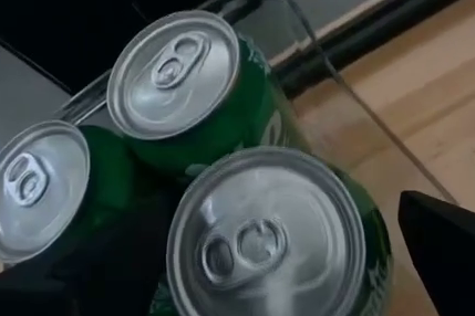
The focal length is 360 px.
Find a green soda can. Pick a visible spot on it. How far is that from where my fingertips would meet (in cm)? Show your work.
Where the fingertips would meet: pixel (282, 209), depth ≈ 11.0 cm
Green soda can: pixel (198, 106), depth ≈ 11.7 cm
Forward = object depth - fingertip depth = 11.7 - 11.0 = 0.7 cm
Right of the fingertips ≈ -2.7 cm
Down from the fingertips ≈ -3.2 cm
Total distance = √(forward² + right² + down²) = √(0.7² + (-2.7)² + (-3.2)²) = 4.2 cm
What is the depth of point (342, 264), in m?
0.08
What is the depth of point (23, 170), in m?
0.13
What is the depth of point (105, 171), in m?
0.12
